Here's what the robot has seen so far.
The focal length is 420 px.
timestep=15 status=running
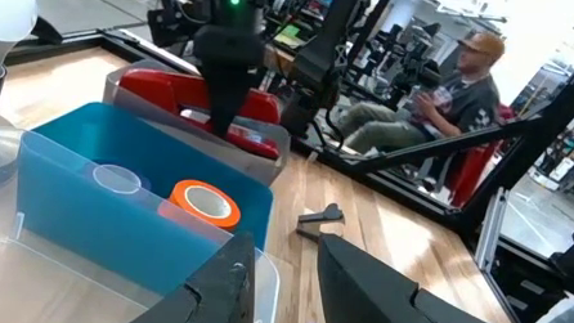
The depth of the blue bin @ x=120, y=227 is 27.6 centimeters.
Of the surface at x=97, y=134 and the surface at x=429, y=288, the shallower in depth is the surface at x=97, y=134.
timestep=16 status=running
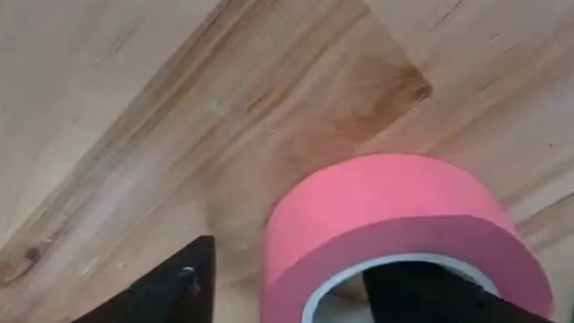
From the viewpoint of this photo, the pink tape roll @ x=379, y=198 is 8.0 centimeters away.
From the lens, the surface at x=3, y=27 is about 8.4 centimeters away.
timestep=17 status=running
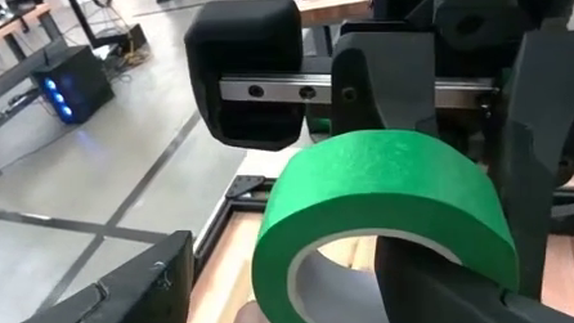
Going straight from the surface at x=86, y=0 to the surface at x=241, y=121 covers 524.8 centimeters.
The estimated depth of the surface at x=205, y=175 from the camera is 242.5 centimeters.
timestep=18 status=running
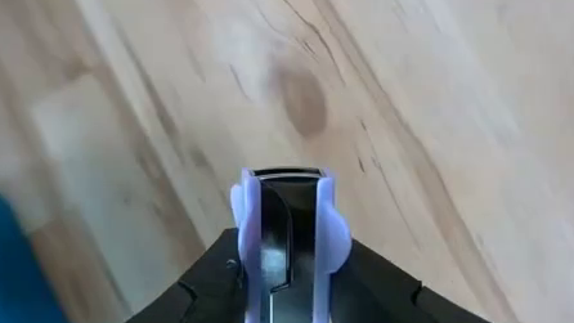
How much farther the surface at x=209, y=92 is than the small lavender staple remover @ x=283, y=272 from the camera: 8.5 centimeters.
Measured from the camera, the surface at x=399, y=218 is 17.1 centimeters away.
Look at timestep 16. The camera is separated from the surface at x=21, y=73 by 8.9 centimeters.
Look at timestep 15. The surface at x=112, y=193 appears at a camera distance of 26.6 centimeters.
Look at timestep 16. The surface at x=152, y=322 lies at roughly 6.0 centimeters from the camera.
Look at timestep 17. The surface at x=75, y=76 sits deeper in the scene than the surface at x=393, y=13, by 317.7 centimeters.
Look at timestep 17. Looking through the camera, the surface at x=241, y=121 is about 18.4 centimeters away.
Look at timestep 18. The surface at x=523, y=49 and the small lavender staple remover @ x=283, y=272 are 13.8 centimeters apart.
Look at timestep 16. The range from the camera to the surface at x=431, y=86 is 9.6 centimeters.
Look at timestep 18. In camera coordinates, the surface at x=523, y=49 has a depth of 17.0 centimeters.
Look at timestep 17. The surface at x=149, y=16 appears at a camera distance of 515.8 centimeters.
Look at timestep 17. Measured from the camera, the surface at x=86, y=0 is 458.3 centimeters away.
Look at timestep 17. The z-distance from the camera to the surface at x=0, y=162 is 319.0 centimeters.
